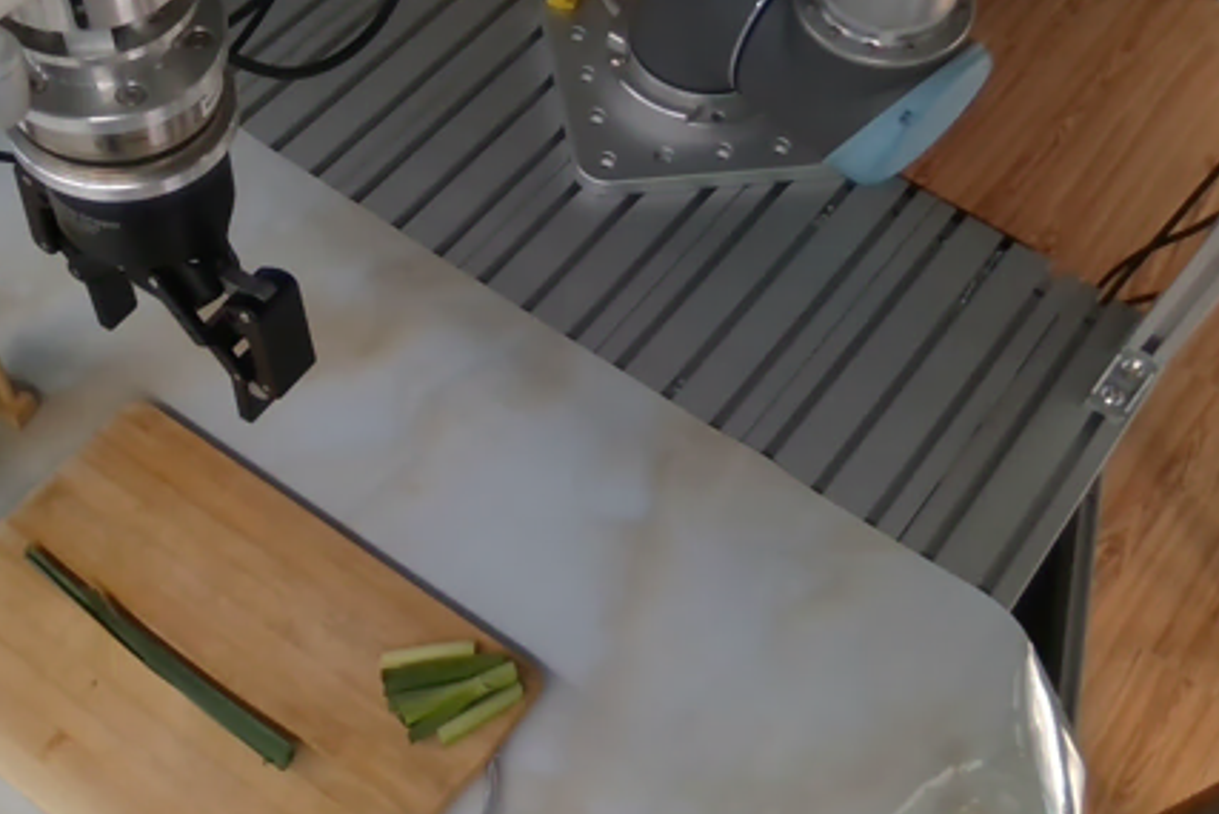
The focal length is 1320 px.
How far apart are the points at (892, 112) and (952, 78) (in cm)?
4.1
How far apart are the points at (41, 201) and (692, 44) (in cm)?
54.4
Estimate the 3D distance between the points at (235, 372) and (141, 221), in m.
0.099
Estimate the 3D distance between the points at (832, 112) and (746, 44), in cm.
8.0
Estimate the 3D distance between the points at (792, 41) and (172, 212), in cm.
53.0
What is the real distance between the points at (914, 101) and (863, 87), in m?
0.033
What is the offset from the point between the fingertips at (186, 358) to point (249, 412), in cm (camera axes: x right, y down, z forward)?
3.4, 2.8, -2.6
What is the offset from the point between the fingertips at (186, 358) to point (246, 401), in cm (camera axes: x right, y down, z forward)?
3.4, 2.3, -3.4
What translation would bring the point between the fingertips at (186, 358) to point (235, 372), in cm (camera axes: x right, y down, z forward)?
3.3, 1.2, -5.8
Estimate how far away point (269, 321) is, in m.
0.548
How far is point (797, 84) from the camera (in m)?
0.886
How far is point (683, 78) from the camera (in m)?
0.984
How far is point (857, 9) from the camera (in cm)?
81.1
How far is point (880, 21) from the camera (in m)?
0.809
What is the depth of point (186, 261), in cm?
54.4
